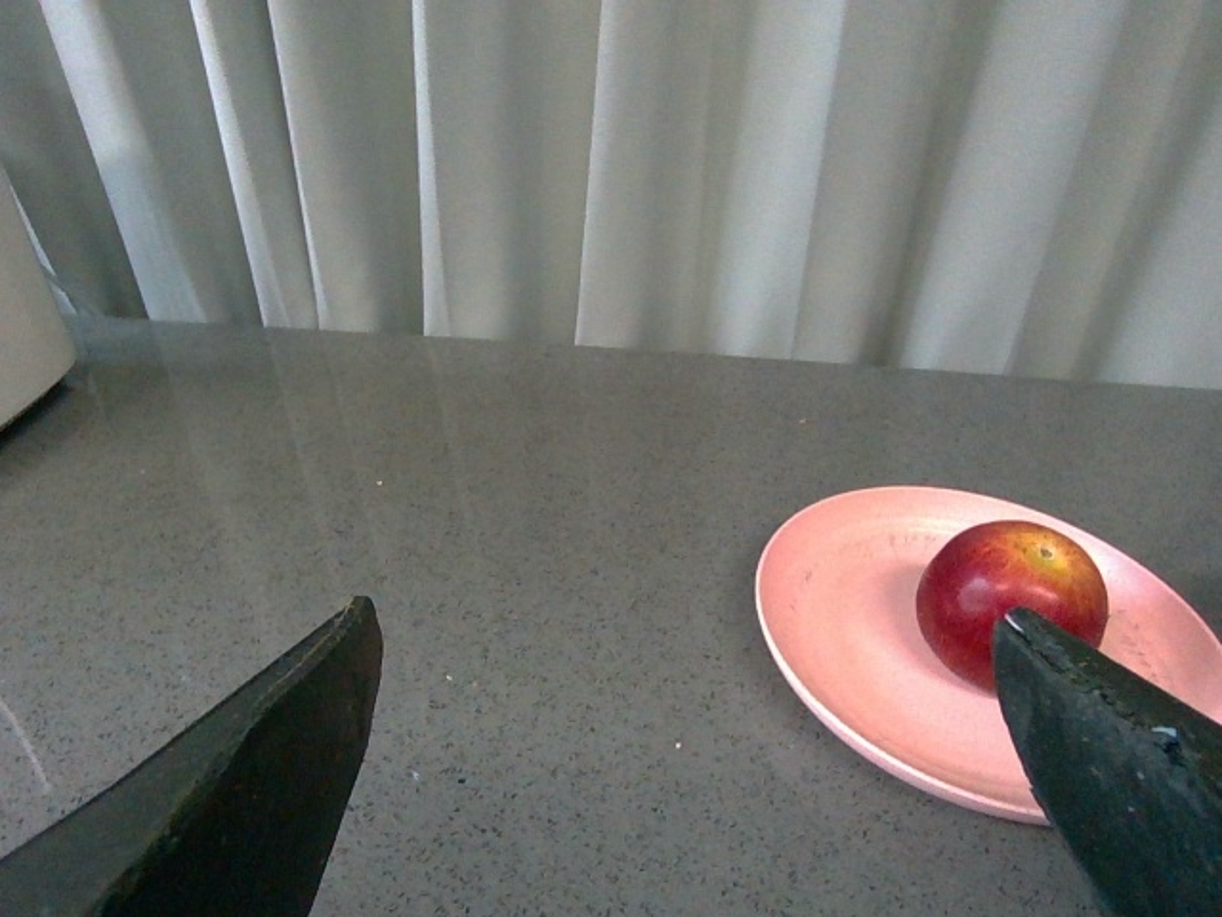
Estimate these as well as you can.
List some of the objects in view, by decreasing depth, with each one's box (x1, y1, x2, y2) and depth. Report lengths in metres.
white curtain: [0, 0, 1222, 388], 0.613 m
pink plate: [756, 487, 1222, 823], 0.444 m
red apple: [916, 520, 1107, 692], 0.350 m

